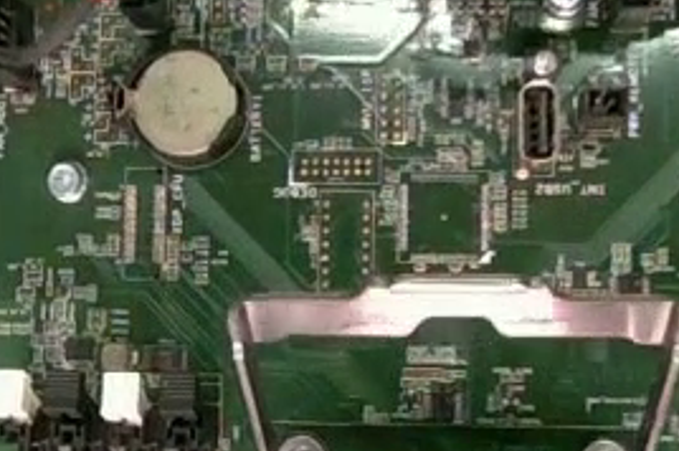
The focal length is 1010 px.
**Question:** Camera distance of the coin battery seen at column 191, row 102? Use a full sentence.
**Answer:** The distance between the lens and the coin battery seen at column 191, row 102 is 18.6 cm.

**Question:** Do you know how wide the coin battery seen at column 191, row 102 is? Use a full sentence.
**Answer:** The physical width of the coin battery seen at column 191, row 102 comes out to 2.2 cm.

